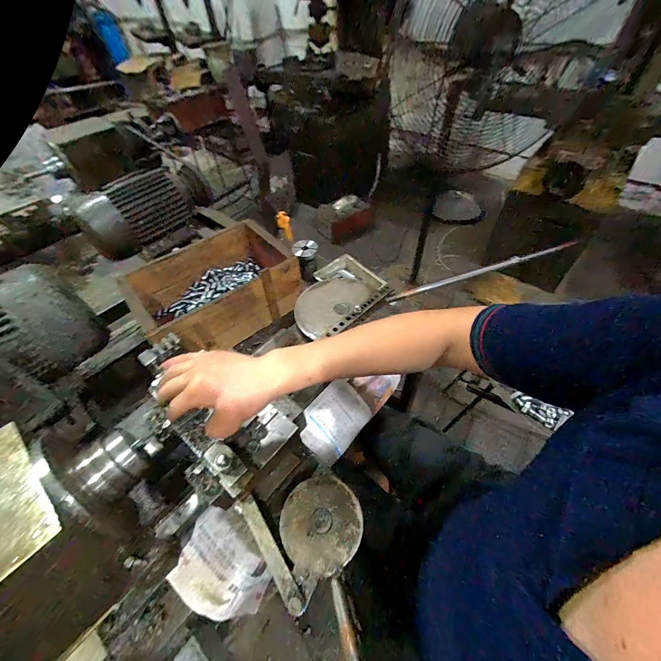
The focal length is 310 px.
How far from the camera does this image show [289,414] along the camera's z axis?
0.49 meters

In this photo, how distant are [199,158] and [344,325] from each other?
7.047 ft

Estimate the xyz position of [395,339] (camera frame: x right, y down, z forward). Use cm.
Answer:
(7.2, 1.0, 34.5)

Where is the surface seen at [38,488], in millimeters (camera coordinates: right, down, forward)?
(-284, 153, 300)

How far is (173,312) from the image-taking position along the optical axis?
0.80 meters

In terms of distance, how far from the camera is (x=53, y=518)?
0.928ft

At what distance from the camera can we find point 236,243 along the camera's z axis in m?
0.85

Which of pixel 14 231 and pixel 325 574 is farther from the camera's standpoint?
pixel 14 231

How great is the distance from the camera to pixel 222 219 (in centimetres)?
114.1

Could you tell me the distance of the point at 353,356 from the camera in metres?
0.34

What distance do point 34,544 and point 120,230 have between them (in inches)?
30.58

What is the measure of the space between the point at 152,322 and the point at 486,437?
66.7 centimetres

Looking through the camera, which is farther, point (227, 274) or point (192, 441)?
point (227, 274)

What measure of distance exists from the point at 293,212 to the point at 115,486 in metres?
2.42

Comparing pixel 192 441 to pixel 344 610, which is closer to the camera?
pixel 344 610

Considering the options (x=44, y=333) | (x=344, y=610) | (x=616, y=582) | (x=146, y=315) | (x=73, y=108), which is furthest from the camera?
(x=73, y=108)

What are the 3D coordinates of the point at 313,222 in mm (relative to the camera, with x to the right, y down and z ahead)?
(-136, -863, 2472)

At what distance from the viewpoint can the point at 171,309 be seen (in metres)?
0.81

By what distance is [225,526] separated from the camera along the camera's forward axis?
1.682ft

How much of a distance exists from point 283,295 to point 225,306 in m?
0.16

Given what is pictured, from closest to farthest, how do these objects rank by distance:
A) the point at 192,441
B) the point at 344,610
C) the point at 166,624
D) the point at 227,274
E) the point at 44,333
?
the point at 344,610 → the point at 192,441 → the point at 166,624 → the point at 44,333 → the point at 227,274

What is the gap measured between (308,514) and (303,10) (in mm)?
2605

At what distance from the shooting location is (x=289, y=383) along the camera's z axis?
0.34 m
